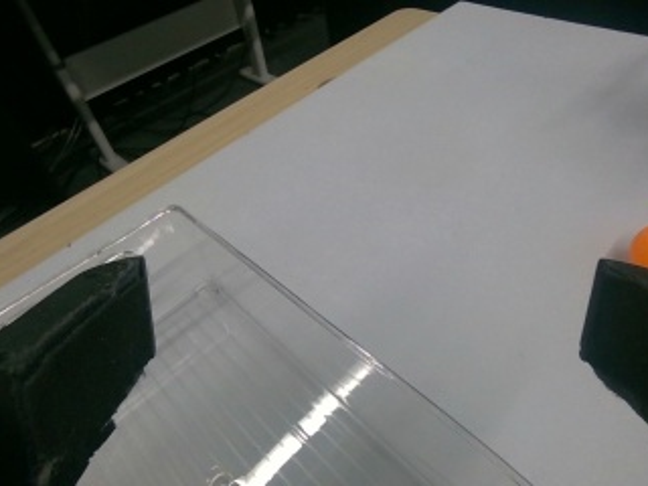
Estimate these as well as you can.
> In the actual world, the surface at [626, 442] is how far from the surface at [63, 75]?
1.692 metres
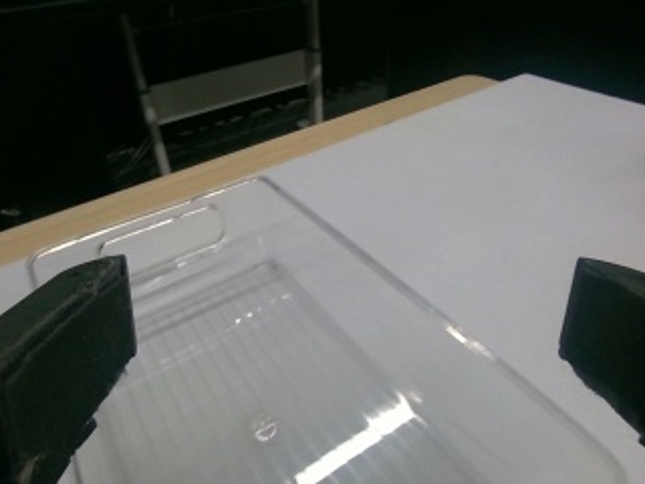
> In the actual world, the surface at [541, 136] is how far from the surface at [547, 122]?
0.042 metres
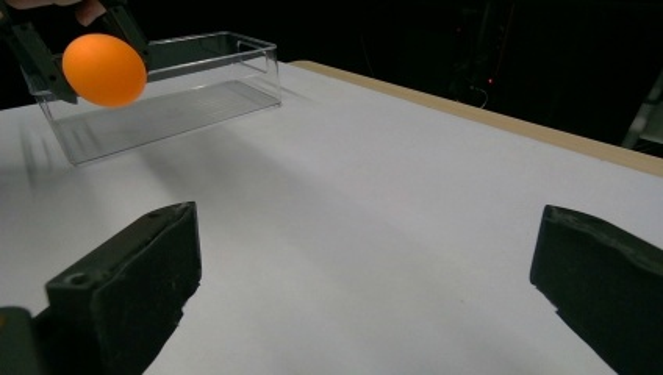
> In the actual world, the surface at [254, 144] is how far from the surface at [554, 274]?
0.334 metres
